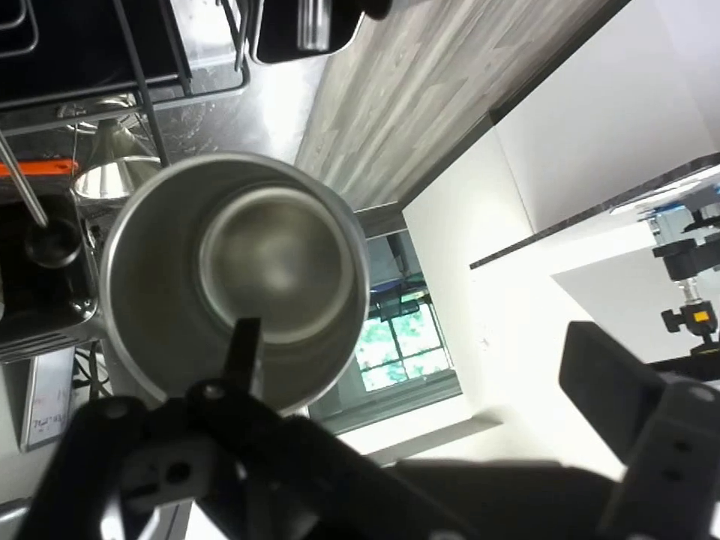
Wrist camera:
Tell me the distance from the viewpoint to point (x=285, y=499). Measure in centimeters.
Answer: About 9.5 cm
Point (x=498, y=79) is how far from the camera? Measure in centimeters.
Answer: About 361.7 cm
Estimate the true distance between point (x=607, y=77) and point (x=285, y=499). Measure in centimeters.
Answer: About 345.5 cm
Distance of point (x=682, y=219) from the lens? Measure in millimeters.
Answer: About 4066 mm
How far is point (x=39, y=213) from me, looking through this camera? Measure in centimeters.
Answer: About 22.4 cm
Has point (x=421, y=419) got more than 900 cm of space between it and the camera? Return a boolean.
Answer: False
